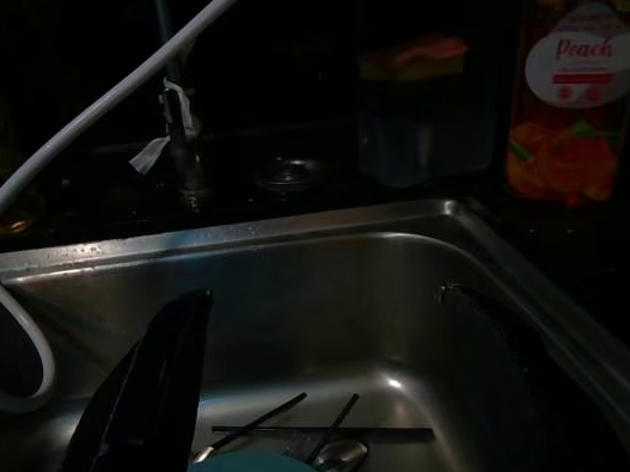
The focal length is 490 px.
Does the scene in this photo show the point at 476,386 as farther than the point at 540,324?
No

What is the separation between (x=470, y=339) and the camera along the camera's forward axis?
0.097 m

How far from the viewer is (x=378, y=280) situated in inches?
19.60

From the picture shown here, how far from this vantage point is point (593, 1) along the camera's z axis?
363 mm

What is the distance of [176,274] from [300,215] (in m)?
0.139

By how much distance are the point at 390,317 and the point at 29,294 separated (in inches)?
14.30

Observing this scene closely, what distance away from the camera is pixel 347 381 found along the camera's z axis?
21.55 inches

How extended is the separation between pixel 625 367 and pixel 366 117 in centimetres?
31.8

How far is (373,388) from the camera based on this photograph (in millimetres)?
537

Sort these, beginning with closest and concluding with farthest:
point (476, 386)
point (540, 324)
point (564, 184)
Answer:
1. point (476, 386)
2. point (540, 324)
3. point (564, 184)

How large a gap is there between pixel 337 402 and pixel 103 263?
0.950 feet

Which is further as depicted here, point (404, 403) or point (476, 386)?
point (404, 403)

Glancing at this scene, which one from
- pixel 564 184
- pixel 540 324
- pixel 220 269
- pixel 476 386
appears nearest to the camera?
pixel 476 386

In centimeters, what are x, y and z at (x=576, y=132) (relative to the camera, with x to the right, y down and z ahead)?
(21.4, -8.5, 40.5)

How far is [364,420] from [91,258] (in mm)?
327

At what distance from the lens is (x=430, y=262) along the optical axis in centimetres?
47.2

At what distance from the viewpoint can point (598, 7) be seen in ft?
1.193

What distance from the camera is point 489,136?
1.673 feet

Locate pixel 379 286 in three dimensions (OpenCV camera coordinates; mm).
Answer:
(65, 50, 500)

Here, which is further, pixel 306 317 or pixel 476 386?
pixel 306 317

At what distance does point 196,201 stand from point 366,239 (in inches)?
7.29

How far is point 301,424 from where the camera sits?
20.53 inches

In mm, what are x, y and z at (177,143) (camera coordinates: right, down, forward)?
(-128, -86, 441)
